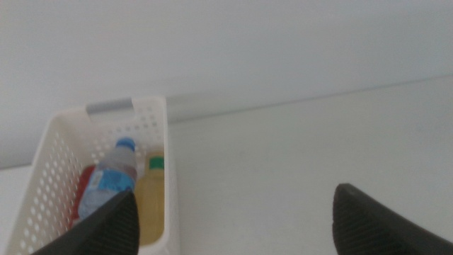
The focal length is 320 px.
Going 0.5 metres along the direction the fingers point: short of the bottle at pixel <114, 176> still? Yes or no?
No.
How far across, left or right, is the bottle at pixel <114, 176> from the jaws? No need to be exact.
16 centimetres left.
